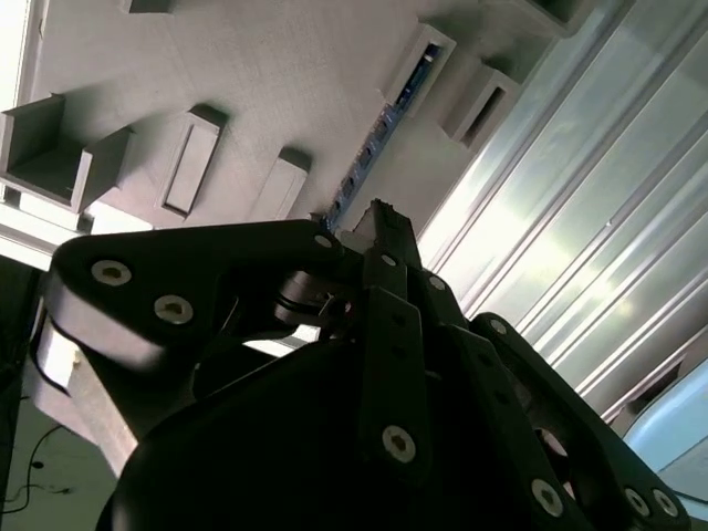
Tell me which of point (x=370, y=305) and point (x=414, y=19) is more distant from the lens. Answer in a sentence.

Point (x=414, y=19) is the farther one.

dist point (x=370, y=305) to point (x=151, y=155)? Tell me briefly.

Looks like 18.3 centimetres.

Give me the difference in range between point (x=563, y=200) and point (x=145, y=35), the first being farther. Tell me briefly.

5.1 centimetres.

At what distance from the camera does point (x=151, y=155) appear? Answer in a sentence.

Its depth is about 22.8 centimetres.

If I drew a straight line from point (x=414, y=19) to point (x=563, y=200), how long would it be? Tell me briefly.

~13.1 centimetres

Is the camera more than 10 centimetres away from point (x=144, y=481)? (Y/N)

N

